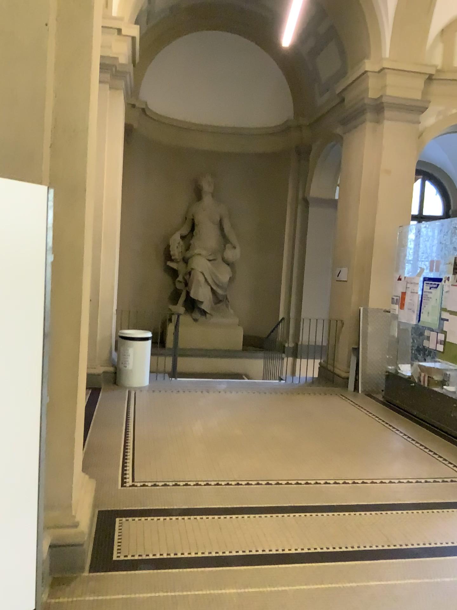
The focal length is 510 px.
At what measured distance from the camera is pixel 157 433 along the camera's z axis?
195 inches

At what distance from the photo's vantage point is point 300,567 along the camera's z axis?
286cm

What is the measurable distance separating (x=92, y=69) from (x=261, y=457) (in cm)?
332

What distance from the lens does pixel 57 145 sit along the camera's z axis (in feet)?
8.40

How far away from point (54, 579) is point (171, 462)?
173 centimetres

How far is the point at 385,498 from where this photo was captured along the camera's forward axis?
3.81 meters

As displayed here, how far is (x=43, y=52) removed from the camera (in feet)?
7.87

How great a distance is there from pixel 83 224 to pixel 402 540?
2741mm

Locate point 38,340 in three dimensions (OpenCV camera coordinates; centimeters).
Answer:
(-76, 17, 205)

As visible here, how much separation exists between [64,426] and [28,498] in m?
0.69

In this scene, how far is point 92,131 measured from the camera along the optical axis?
2779 mm

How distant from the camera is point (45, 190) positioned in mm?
2064

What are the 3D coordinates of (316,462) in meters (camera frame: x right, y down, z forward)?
(0.77, 1.43, 4.42)

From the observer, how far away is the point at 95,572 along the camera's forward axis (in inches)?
106

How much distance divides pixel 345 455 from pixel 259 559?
194 cm

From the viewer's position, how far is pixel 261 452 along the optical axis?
4590mm

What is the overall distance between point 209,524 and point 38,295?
6.62ft

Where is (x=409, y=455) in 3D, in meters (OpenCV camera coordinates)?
(1.70, 1.46, 4.74)

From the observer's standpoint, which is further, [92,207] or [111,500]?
[111,500]
